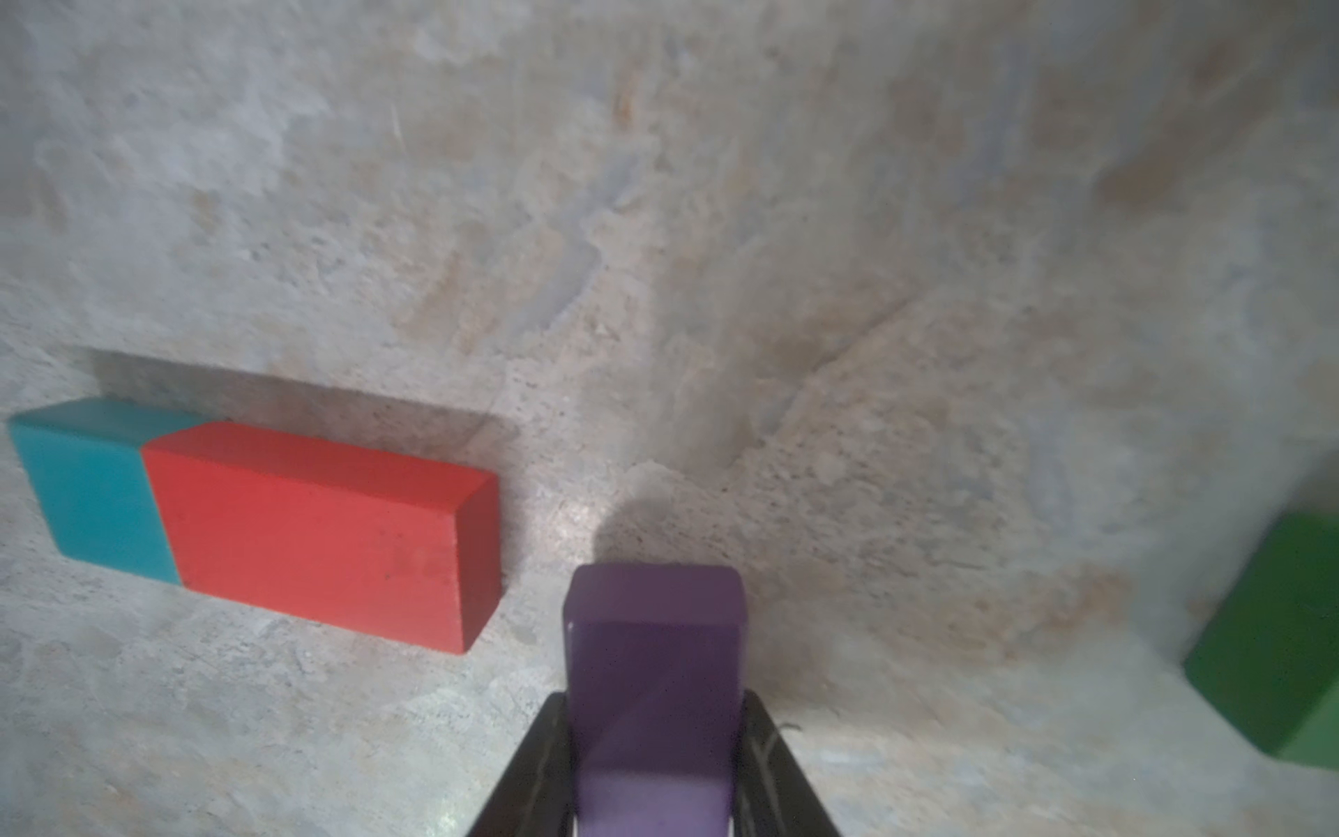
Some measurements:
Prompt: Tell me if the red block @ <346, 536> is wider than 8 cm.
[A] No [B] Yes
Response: [A] No

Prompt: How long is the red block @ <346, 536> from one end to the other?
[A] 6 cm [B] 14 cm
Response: [A] 6 cm

